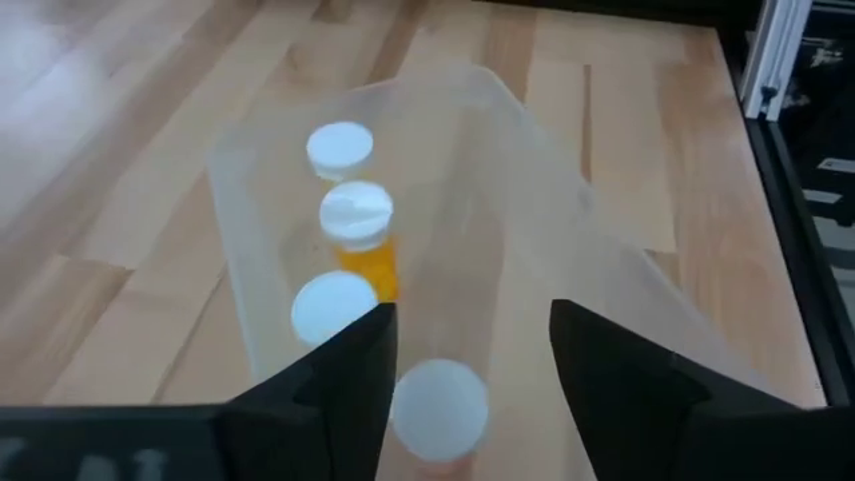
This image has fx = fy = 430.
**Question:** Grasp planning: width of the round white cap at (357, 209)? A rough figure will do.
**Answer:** 1 in

